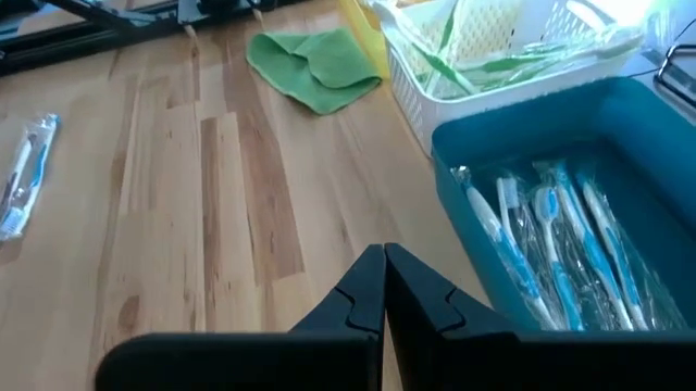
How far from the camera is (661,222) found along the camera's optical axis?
285mm

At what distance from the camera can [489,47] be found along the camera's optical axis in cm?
40.5

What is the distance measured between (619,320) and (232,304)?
29.1 cm

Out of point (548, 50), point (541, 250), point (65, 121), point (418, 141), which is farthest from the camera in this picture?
point (65, 121)

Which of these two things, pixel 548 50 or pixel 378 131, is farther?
pixel 378 131

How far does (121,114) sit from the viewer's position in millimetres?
447

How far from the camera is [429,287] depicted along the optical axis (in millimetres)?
74

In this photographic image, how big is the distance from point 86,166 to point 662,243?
57.0cm

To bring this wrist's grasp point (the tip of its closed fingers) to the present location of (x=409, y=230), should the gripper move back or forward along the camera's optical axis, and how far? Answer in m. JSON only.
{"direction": "forward", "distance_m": 0.202}

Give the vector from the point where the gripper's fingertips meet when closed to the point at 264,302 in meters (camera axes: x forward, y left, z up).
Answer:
(0.179, 0.084, -0.070)

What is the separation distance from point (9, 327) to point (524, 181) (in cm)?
46.7

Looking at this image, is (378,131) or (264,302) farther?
(378,131)

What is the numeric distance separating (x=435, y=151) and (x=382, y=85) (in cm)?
17.4

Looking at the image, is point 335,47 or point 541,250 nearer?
point 541,250

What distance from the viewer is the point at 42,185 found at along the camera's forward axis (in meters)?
0.390

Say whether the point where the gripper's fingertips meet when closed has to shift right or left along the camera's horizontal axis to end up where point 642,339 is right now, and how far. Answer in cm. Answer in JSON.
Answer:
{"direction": "right", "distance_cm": 1.8}

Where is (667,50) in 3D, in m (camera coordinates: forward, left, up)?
(1.597, -1.431, 0.662)

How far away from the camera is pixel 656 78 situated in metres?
1.498

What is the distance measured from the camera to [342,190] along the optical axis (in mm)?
343

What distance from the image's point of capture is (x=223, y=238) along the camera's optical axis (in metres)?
0.328

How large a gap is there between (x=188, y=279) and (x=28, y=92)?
0.431 m

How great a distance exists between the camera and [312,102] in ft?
1.353

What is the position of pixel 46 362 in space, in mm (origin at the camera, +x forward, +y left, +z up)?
(279, 247, -134)

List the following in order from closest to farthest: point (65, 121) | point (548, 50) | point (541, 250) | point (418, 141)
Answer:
point (541, 250), point (548, 50), point (418, 141), point (65, 121)

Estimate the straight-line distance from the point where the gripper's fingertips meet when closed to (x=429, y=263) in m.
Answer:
0.194

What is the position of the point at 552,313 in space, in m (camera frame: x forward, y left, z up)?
(0.250, -0.142, -0.085)

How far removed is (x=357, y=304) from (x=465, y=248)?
0.243 m
